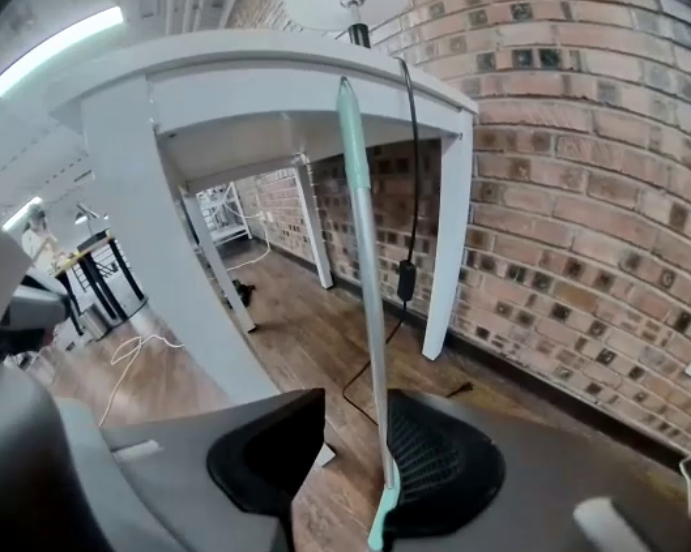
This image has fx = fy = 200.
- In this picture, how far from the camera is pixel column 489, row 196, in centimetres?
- 39.2 cm from the camera.
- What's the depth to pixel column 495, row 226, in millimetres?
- The depth is 407 mm.
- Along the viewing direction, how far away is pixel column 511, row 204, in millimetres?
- Roughly 358 mm from the viewpoint.
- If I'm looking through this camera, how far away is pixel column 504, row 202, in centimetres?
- Roughly 36.9 cm from the viewpoint.
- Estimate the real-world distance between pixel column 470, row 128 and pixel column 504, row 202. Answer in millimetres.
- Estimated: 183 mm.
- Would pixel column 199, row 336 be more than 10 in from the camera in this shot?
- no
